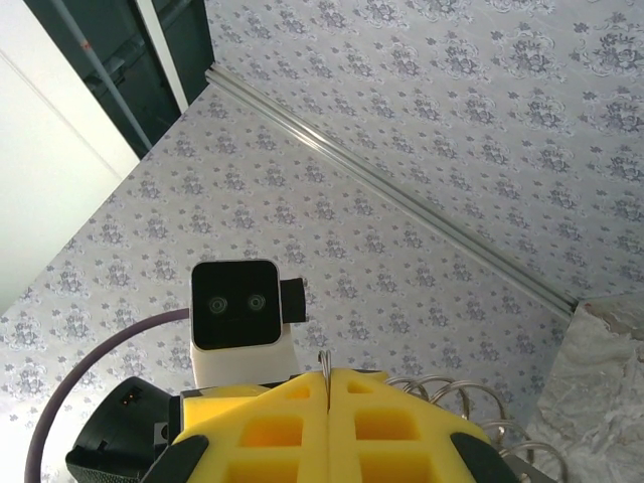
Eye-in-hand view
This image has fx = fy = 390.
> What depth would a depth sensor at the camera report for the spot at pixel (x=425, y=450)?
about 5.9 centimetres
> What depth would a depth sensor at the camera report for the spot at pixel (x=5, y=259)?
about 220.8 centimetres
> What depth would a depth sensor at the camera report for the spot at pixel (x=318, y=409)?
about 7.2 centimetres
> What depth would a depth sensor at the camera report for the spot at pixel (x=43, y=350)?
about 71.5 centimetres
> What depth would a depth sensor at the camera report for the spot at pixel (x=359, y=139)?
about 80.6 centimetres
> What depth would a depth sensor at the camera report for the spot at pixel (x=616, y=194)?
about 55.5 centimetres
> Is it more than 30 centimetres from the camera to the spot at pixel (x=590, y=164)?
yes
